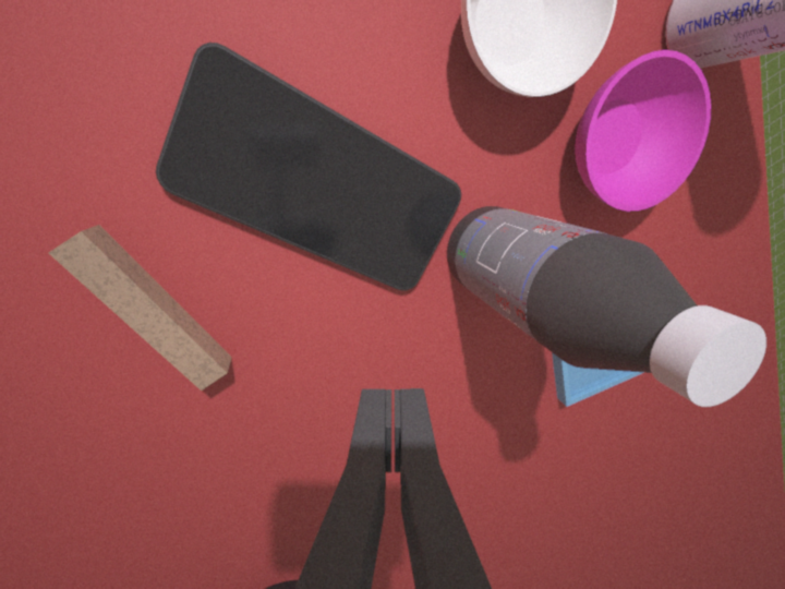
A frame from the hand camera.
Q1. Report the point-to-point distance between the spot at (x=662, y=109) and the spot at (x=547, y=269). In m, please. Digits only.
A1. 0.177

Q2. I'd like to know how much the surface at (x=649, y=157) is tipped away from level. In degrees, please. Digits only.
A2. 45

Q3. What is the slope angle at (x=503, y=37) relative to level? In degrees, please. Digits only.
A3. 0

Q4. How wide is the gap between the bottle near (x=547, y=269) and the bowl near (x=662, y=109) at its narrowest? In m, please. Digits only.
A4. 0.037

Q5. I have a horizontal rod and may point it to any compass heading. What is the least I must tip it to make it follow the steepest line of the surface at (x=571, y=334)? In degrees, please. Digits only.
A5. 62

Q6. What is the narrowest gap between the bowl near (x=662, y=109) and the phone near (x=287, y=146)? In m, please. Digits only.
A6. 0.073

